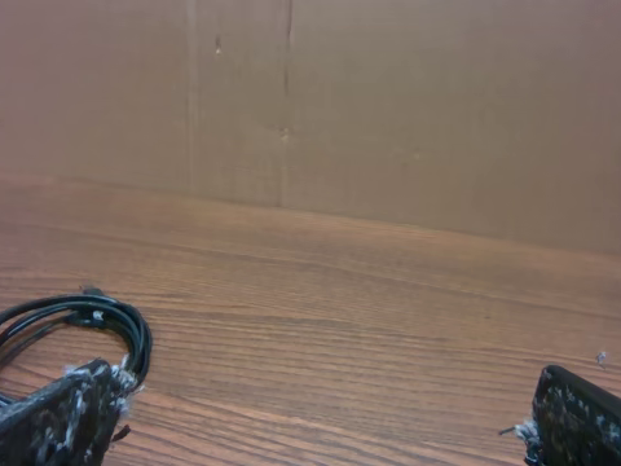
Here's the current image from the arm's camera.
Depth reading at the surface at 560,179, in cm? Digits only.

54.6

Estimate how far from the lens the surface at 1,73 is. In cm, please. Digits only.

64.9

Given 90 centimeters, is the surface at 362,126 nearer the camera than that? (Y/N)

Y

